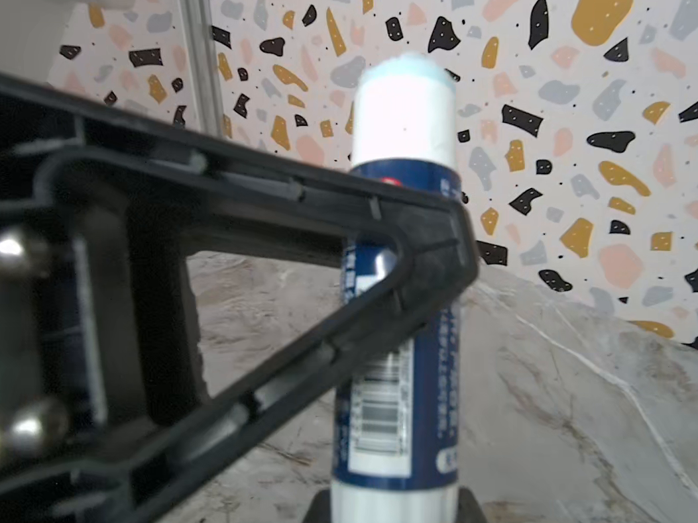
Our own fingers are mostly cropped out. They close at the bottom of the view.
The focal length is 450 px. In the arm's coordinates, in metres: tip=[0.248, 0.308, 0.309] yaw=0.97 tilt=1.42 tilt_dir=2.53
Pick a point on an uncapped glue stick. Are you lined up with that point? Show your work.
Uncapped glue stick: pixel (401, 427)
Spot straight below the gripper: (388, 512)
Error right in the picture: about 0.000 m
Error up in the picture: about 0.001 m
Picture right, in the arm's axes = (cos(yaw), sin(yaw)) = (cos(0.97), sin(0.97)) = (0.565, 0.825)
Picture up, in the arm's axes = (-sin(yaw), cos(yaw)) = (-0.825, 0.565)
Move = error right * picture right + error up * picture up = 0.000 * (0.565, 0.825) + 0.001 * (-0.825, 0.565) = (-0.001, 0.001) m
Goal = tip + move = (0.248, 0.308) + (-0.001, 0.001) = (0.247, 0.309) m
Length of the move = sqrt((-0.001)^2 + 0.001^2) = 0.001 m
Lined up (within 0.02 m)? 0.001 < 0.02, so yes
